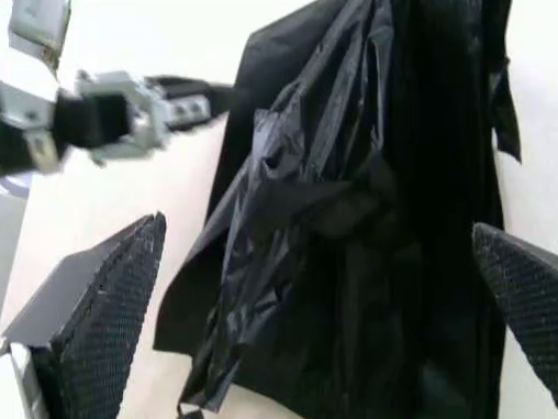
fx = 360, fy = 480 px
- How far into the scene is pixel <22, 95>, counting from the camera? [cm] Answer in JSON.
- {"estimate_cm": 20.8}
- Please tell me the depth of pixel <174, 269> as seen from the camera. [cm] Answer in JSON.
- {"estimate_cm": 47.3}
- Verify: pixel <525, 65> has smaller depth from the camera than pixel <26, 117>. Answer in JSON.
- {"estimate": false}
- What's the camera's distance to pixel <110, 21>? [cm] Answer in JSON.
- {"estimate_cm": 59.7}
- Could you estimate how far pixel <90, 293> is from the camera? [cm] Answer in JSON.
- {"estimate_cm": 7.7}
- Tell me the distance between pixel <15, 153> and pixel <22, 95>. [cm] Answer in JSON.
- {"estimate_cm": 3.3}
- Compute the depth of pixel <15, 153> in camera coordinates. [cm] Answer in JSON.
- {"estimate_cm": 22.4}
- How distant is pixel <90, 293> from pixel <174, 269>? [cm] Answer in JSON.
- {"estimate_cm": 41.1}
